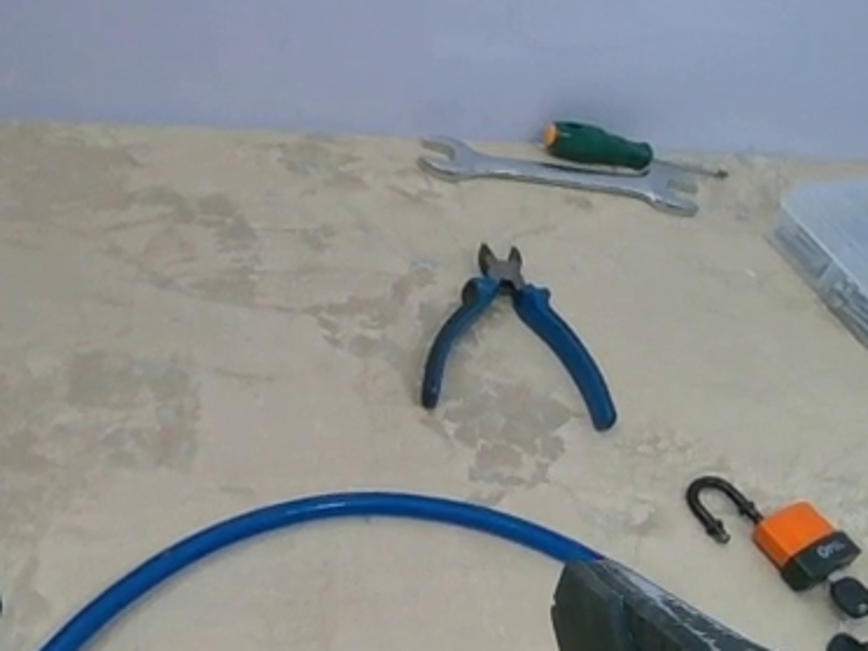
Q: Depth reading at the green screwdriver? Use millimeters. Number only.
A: 763
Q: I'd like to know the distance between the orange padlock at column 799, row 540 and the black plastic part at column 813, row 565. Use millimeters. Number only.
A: 17
